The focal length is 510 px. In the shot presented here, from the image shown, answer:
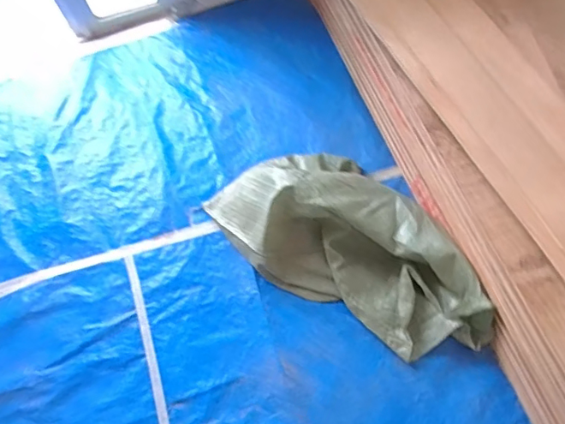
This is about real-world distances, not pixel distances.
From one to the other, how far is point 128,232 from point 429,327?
0.88m

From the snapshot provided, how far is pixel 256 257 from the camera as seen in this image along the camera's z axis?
139.3 cm

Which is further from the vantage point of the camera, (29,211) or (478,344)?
(29,211)

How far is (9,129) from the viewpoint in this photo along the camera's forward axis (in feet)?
5.47

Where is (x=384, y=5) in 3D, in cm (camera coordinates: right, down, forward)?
(27.7, -55.9, 137.8)

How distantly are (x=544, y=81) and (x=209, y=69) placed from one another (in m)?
1.02

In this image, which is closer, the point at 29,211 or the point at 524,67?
the point at 524,67

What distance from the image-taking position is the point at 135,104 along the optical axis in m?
1.66

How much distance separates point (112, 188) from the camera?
5.132 ft

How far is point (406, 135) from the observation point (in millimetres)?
1414

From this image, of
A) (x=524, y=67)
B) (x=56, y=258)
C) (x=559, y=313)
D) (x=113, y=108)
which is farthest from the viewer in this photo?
(x=113, y=108)

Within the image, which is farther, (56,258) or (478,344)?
(56,258)

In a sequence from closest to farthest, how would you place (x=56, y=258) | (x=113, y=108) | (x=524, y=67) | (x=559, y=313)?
(x=559, y=313)
(x=524, y=67)
(x=56, y=258)
(x=113, y=108)

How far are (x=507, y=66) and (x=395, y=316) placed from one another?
70.0 cm

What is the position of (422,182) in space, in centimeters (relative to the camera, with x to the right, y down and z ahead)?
(39.2, -8.1, 141.9)

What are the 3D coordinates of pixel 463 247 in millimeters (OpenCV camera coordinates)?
(458, 89, 1278)

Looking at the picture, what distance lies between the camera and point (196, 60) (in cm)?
172.7

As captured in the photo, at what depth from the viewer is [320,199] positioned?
129.9cm

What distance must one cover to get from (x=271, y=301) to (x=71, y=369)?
0.55 m

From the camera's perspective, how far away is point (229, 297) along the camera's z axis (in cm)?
142.4

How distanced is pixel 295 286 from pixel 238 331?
19.4cm

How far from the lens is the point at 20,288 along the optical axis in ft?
4.81

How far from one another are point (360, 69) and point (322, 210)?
21.51 inches
